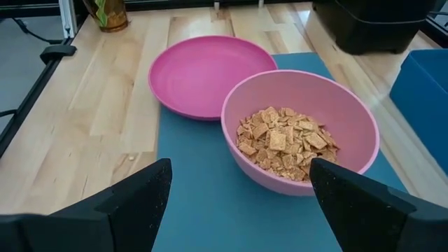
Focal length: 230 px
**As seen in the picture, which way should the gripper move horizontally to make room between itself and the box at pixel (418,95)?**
left

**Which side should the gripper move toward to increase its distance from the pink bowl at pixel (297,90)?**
left

